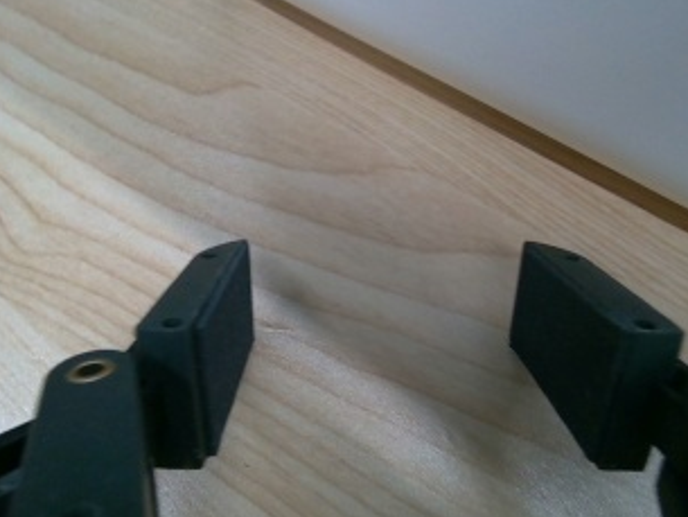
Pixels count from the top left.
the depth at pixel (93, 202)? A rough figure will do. 12 cm
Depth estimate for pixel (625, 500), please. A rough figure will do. 9 cm
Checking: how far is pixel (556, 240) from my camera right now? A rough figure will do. 12 cm
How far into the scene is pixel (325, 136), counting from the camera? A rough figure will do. 13 cm
